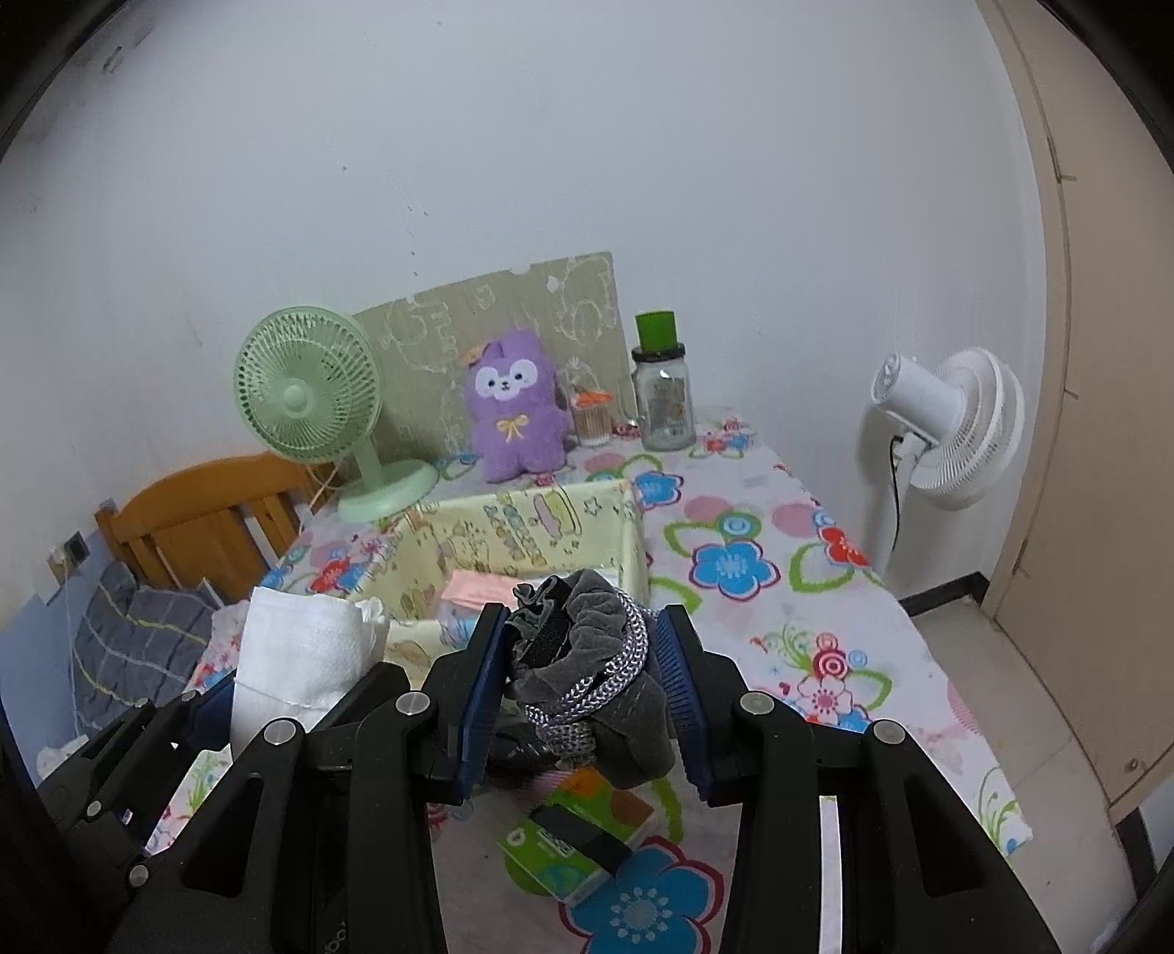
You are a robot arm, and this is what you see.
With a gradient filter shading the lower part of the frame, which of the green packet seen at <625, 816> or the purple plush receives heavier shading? the green packet
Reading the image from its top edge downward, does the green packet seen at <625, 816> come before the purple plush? no
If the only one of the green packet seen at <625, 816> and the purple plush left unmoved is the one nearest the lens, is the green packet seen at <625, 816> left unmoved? yes
